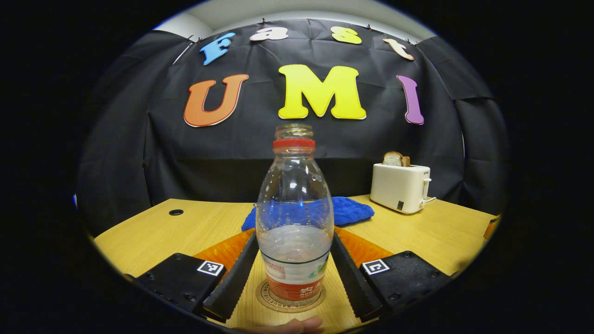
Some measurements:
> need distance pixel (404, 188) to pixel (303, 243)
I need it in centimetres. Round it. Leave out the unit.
38
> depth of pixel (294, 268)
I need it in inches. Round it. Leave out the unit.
3
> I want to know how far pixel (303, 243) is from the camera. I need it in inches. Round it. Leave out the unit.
4
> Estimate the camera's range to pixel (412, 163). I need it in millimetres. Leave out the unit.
503
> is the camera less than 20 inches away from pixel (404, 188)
Yes.
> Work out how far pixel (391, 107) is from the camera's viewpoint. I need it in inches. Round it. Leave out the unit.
18
